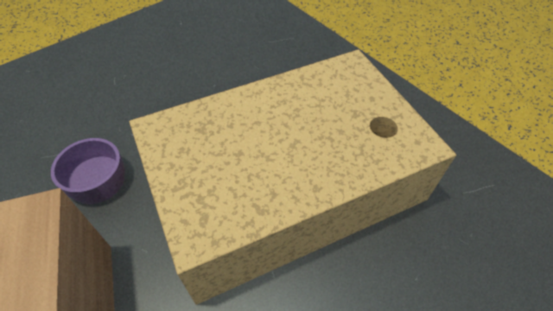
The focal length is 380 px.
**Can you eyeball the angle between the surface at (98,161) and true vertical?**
89 degrees

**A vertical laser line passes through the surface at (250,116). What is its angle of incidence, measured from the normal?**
0 degrees

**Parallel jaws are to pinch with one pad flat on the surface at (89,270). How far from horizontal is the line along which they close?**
0 degrees

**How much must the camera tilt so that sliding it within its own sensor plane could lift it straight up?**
54 degrees

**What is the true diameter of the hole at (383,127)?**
19 millimetres

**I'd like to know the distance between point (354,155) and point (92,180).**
194 millimetres

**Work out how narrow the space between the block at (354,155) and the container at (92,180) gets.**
17 millimetres

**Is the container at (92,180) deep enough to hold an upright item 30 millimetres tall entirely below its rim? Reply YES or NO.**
NO

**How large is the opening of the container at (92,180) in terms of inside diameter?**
43 millimetres

